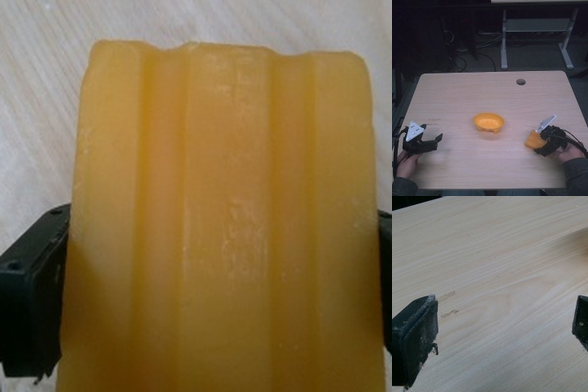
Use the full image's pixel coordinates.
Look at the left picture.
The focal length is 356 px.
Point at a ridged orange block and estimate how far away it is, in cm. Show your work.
Pixel: (218, 221)
Edges: (71, 216), (378, 216)
Span in pixels = 378 - 71 = 307 px
Physical span: about 6.9 cm
Depth = focal length * physical span / span in pixels = 356 * 6.9 / 307 = 8.0 cm
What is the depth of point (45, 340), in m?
0.070
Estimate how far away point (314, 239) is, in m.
0.078
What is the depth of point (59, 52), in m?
0.119
